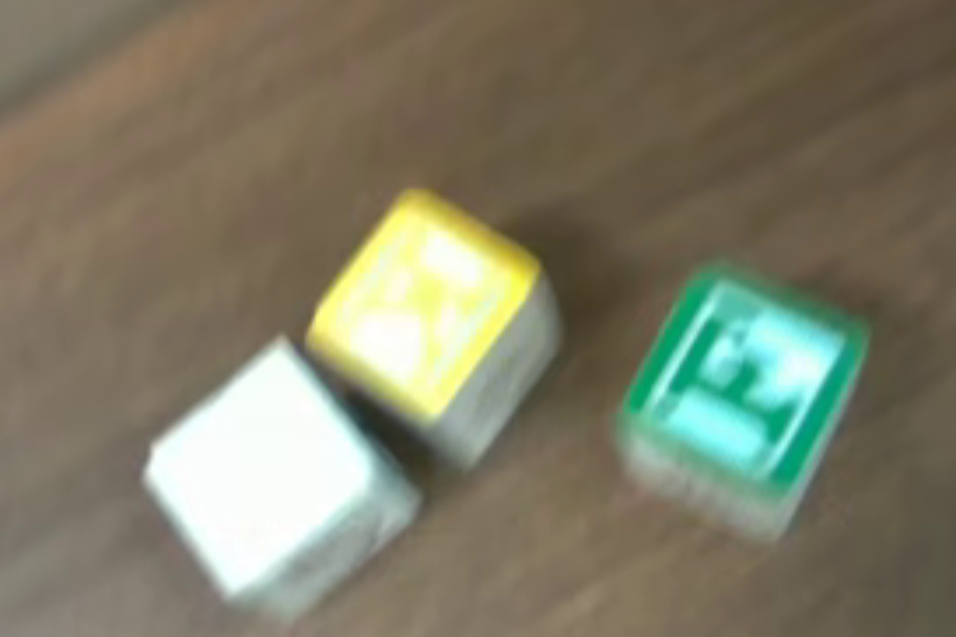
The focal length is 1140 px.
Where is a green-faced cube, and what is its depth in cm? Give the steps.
Pixel: (747, 376)
Endpoints: (649, 353), (829, 440)
Size in pixels = sqrt((829 - 649)^2 + (440 - 353)^2) = 200 px
Actual size: about 3.1 cm
Distance from the camera = focal length * actual size / size in pixels = 1140 * 3.1 / 200 = 17.7 cm
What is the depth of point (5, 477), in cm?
23.4
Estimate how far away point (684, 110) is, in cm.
23.1
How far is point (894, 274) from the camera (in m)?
0.211
